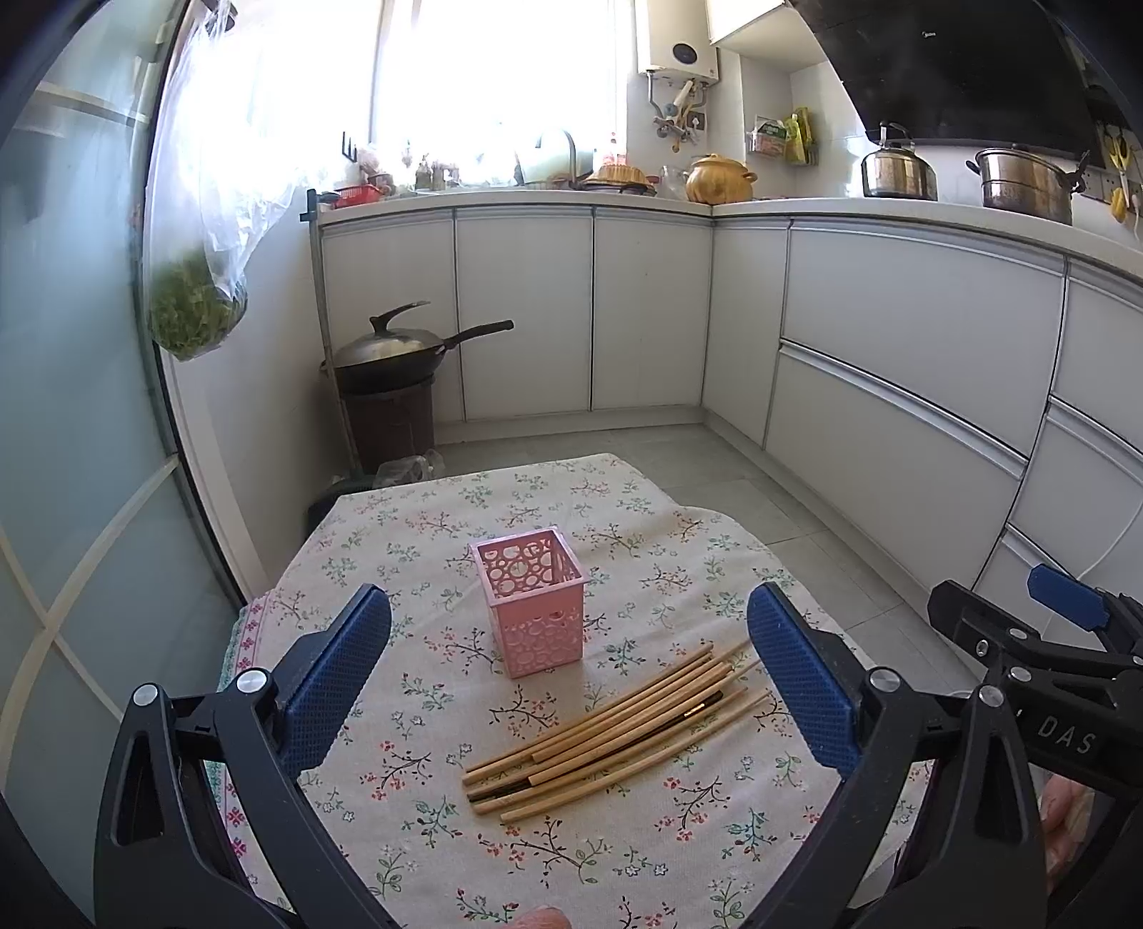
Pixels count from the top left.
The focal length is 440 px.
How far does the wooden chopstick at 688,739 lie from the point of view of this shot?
About 28.2 cm.

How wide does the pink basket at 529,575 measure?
About 7.1 cm.

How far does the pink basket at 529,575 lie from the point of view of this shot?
About 38.6 cm.

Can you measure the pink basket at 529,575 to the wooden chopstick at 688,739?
About 19.8 cm.

